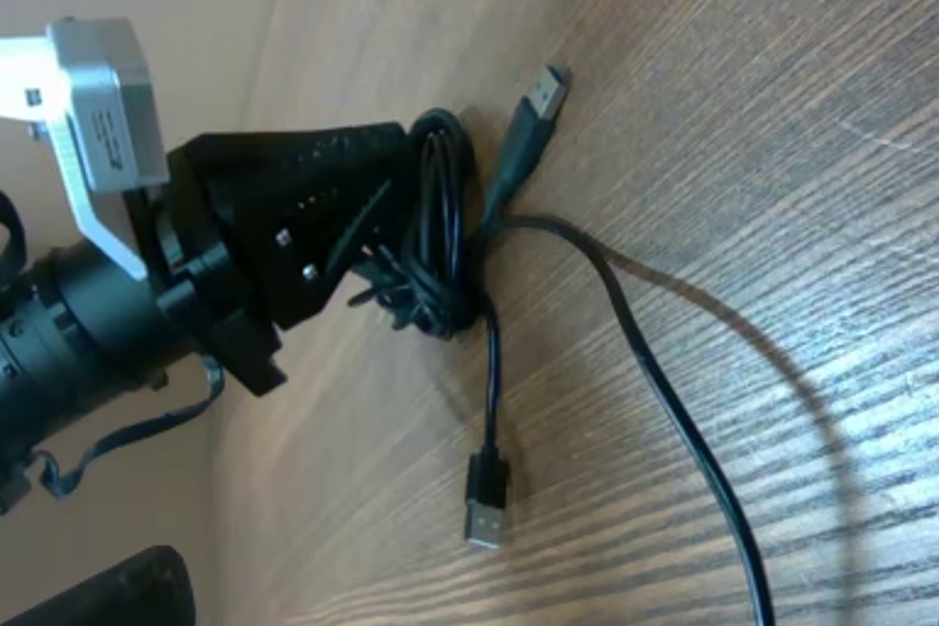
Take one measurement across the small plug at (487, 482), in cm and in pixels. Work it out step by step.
Physical size ≈ 3.5 cm
Endpoints: (484, 546), (489, 446)
Apparent size = √((489 − 484)² + (546 − 446)²) = 100 px
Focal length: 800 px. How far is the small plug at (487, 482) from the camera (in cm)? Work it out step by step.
Distance = focal length × physical size ÷ apparent size = 800 × 3.5 ÷ 100 = 28.0 cm
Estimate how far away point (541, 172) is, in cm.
25.5
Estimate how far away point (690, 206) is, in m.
0.189
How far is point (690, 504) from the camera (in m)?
0.185
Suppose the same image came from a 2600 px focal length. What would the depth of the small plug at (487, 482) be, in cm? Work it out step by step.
Distance = focal length × physical size ÷ apparent size = 2600 × 3.5 ÷ 100 = 91.0 cm
